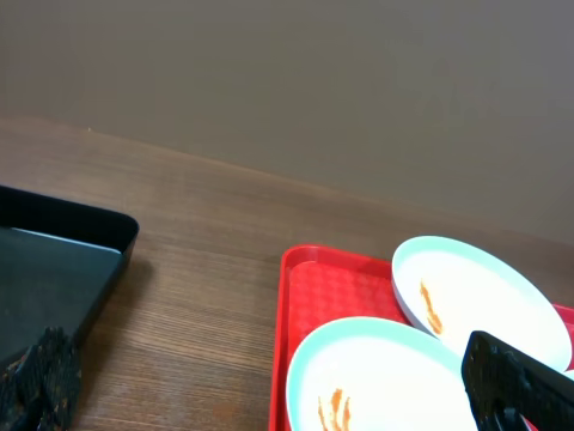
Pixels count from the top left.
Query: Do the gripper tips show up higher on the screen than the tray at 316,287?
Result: No.
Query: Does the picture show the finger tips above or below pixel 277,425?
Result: Above.
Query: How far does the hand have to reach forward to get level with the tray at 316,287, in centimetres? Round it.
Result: ~25 cm.
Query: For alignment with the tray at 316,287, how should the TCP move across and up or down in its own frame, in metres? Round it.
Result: Right by 0.05 m, down by 0.17 m.
